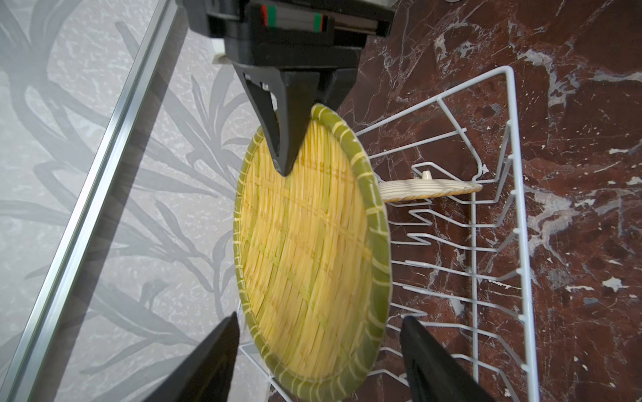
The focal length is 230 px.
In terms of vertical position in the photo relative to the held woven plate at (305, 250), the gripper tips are further down.
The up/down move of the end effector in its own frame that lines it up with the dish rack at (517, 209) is 1.3 cm up.
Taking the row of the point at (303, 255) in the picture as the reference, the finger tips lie below it.
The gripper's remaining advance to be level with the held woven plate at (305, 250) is 6.5 cm.
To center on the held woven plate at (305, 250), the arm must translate left.
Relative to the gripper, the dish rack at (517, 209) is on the right.
